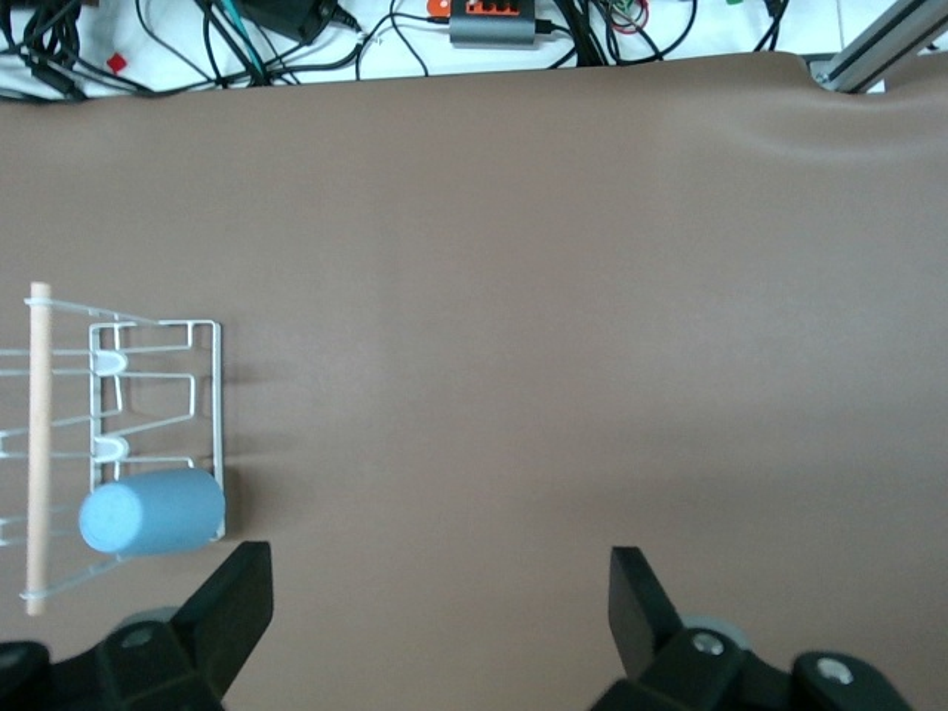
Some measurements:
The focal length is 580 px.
- open gripper how much for the cup at pixel (153, 513)? Report lengths in millimeters. Roughly is fine.
- Approximately 66 mm.
- From this vantage point, how far off is the cup at pixel (153, 513)? Report lengths in millimeters. Roughly is fine.
- Close to 450 mm.
